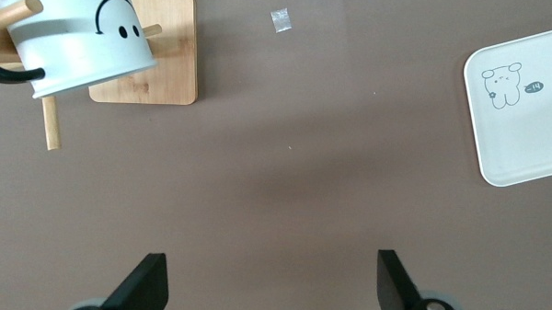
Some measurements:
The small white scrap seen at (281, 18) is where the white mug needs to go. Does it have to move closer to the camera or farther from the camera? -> Farther
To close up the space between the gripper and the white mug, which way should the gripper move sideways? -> Left
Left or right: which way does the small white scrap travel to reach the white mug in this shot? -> Left
